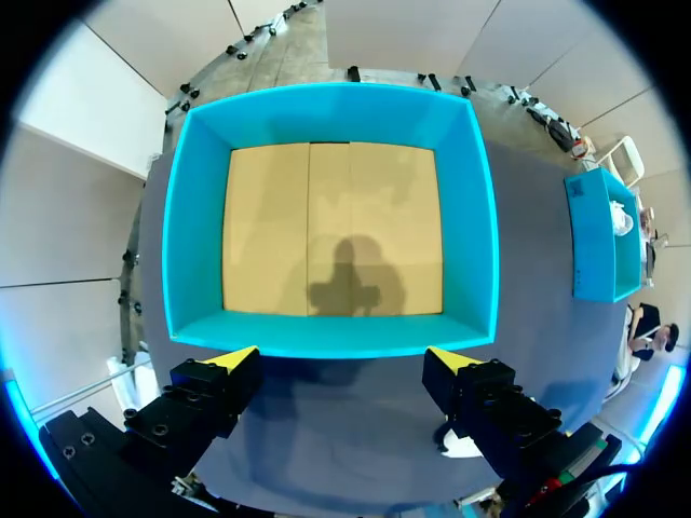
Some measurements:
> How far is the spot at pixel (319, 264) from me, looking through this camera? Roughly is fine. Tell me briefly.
The spot at pixel (319, 264) sits about 34 cm away.
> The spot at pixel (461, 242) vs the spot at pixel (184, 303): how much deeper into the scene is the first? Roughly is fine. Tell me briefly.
5 cm behind.
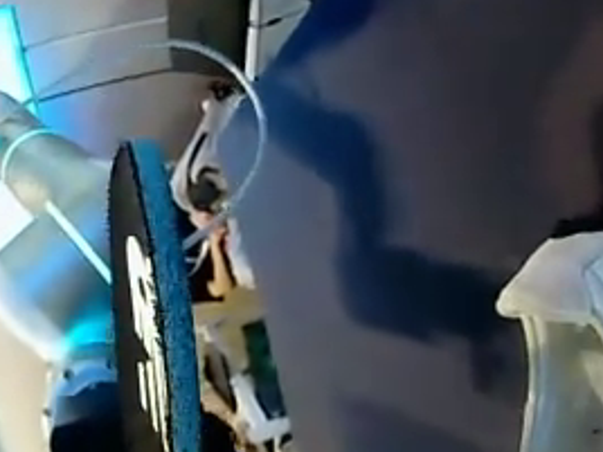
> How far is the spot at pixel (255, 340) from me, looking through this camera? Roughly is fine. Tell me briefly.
The spot at pixel (255, 340) sits about 216 cm away.
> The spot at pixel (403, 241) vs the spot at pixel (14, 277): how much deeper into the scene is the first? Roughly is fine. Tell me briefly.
15 cm behind.
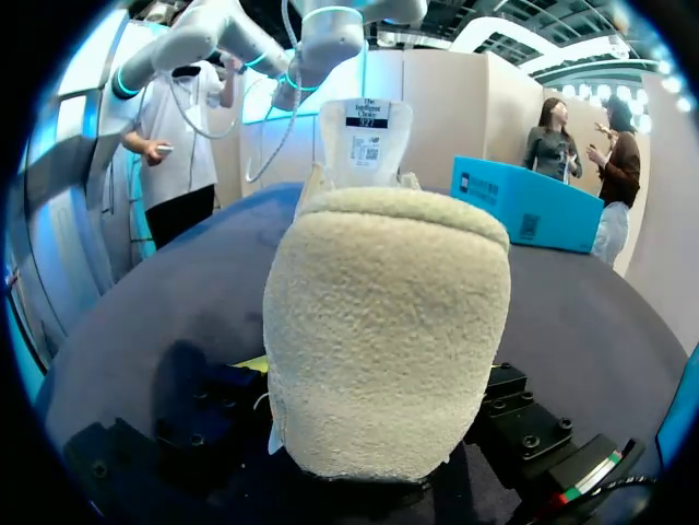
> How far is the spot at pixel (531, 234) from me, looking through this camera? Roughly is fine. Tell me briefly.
The spot at pixel (531, 234) sits about 35 cm away.
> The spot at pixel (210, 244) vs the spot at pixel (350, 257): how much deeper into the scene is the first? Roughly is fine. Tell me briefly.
26 cm behind.
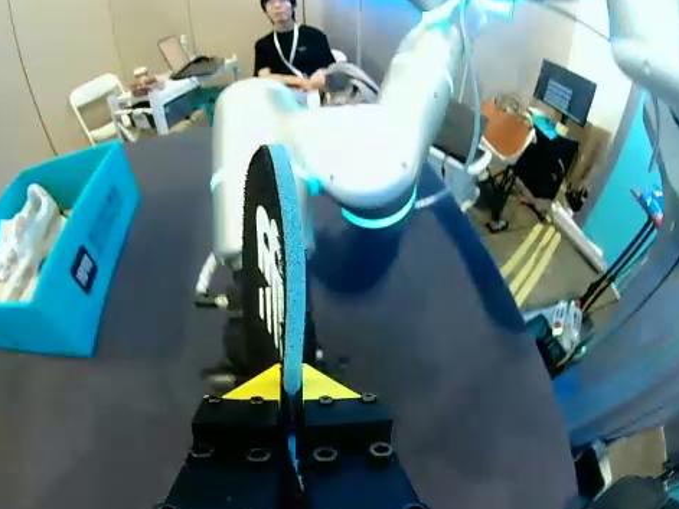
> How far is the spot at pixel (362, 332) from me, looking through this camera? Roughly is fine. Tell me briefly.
The spot at pixel (362, 332) sits about 39 cm away.
